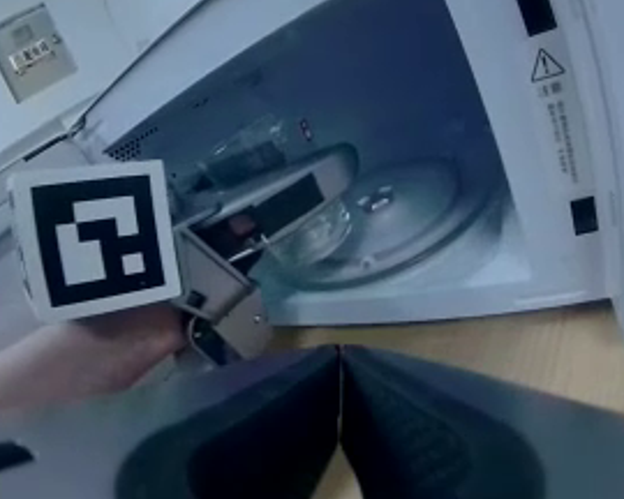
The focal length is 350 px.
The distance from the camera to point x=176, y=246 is sixteen centimetres.
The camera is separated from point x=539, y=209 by fifteen centimetres.
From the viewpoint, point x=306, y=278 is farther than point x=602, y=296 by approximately fourteen centimetres.
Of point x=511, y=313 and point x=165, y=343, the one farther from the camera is point x=511, y=313.
